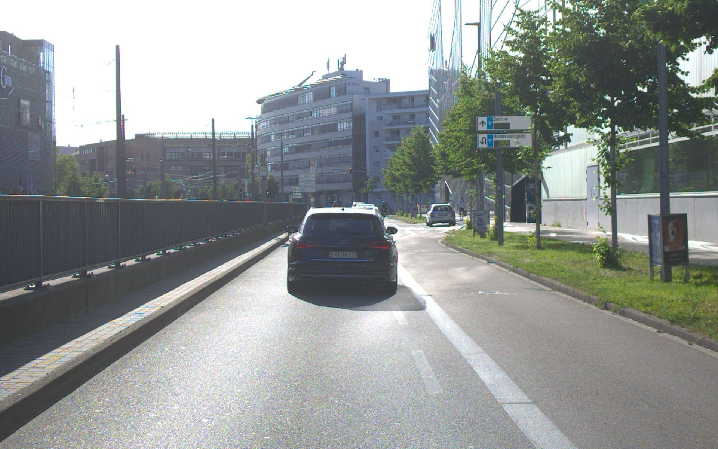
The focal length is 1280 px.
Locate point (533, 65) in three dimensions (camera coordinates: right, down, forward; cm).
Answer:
(508, -440, 3685)

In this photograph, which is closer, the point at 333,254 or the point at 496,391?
the point at 496,391

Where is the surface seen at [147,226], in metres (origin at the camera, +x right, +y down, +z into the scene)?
(-3.37, 0.10, 20.64)

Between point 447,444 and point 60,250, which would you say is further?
point 60,250

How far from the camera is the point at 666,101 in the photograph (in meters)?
25.6

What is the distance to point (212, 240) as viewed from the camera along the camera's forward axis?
29626 mm

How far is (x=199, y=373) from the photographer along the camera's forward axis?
11456 millimetres

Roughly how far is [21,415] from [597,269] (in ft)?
64.2

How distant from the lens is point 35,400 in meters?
8.97

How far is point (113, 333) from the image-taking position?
13.5 m

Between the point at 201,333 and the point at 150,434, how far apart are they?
6537 mm

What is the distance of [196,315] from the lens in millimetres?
17300

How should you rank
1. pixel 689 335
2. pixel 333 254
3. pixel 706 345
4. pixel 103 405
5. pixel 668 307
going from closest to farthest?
1. pixel 103 405
2. pixel 706 345
3. pixel 689 335
4. pixel 668 307
5. pixel 333 254

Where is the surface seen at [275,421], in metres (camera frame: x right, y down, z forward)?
(-0.57, 1.40, 8.97)

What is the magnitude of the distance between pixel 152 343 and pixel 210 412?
180 inches

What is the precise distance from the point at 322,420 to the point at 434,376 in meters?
2.48

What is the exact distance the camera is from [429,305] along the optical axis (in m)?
19.3

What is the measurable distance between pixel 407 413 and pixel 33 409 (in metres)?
2.70

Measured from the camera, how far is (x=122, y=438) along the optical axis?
27.1ft

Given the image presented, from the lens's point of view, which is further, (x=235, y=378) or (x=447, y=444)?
(x=235, y=378)

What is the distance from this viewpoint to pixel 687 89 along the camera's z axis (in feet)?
86.9

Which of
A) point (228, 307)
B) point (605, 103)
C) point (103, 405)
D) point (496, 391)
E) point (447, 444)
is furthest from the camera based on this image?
point (605, 103)

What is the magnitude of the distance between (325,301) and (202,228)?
337 inches
